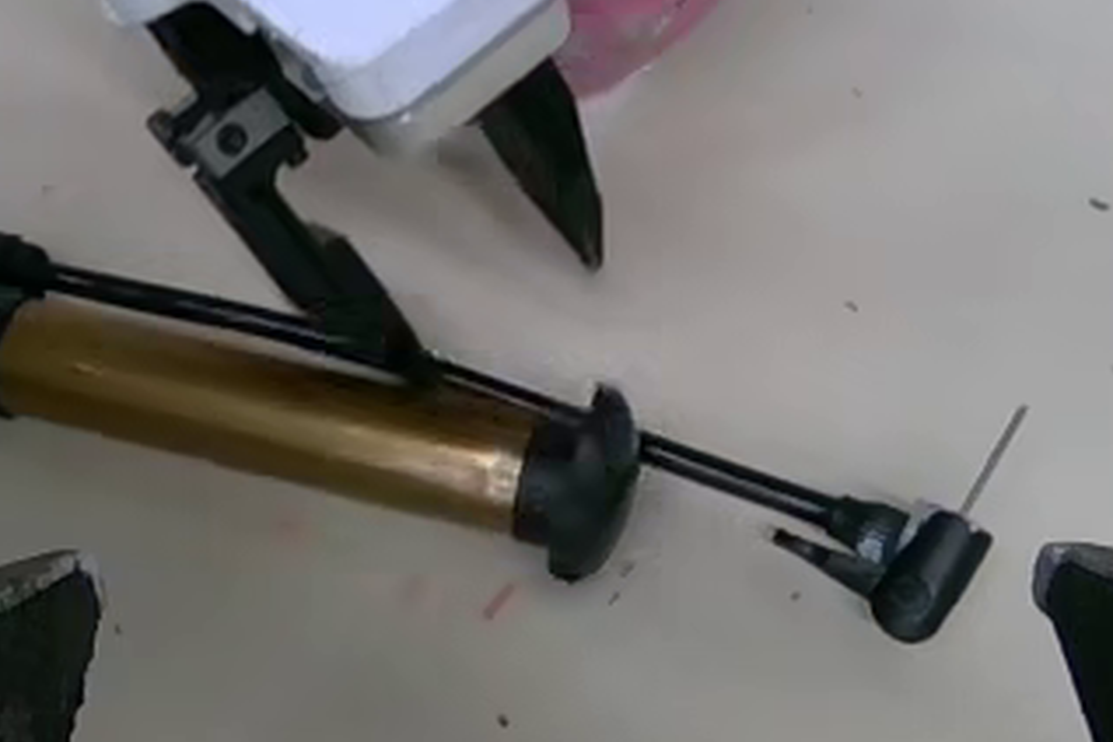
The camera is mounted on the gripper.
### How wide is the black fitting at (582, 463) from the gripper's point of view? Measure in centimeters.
Somewhere near 2.4 cm.

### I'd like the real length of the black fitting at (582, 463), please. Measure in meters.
Roughly 0.042 m.

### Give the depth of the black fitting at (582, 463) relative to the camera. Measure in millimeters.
I'd estimate 289 mm.

